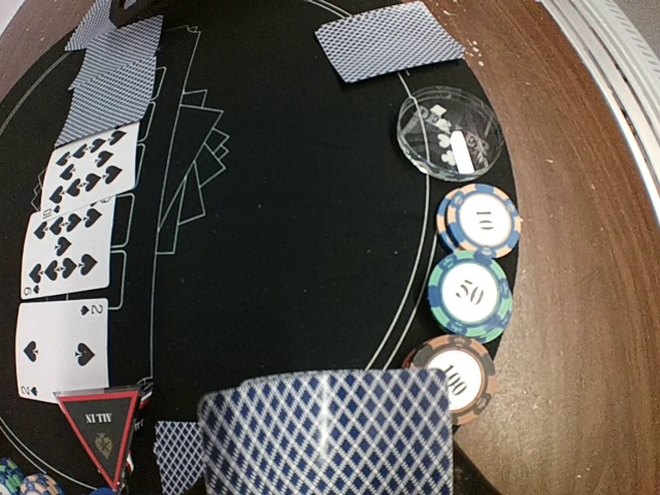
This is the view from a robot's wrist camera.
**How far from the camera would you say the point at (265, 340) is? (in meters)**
0.155 meters.

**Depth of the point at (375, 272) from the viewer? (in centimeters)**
16.2 centimeters.

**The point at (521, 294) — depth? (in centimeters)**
16.0 centimeters.

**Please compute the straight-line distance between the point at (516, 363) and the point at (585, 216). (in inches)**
3.9 inches.

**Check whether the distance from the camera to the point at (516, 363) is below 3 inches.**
No.

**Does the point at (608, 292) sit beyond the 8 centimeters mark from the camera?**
Yes.

